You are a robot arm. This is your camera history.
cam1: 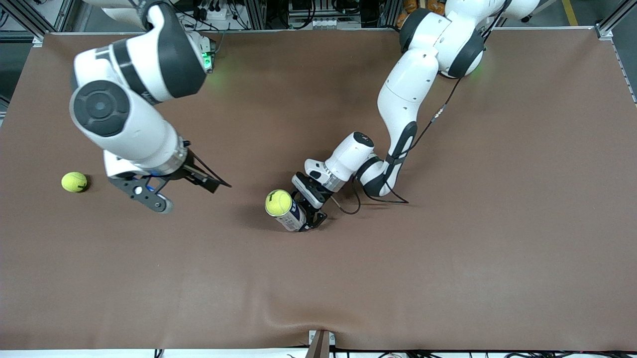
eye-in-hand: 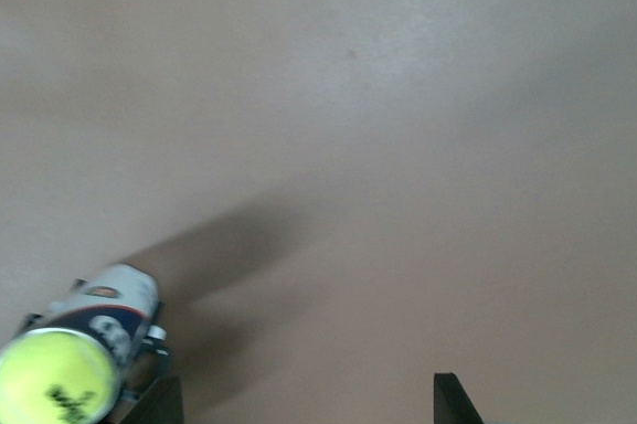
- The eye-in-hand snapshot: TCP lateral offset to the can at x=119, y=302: 18 centimetres left.
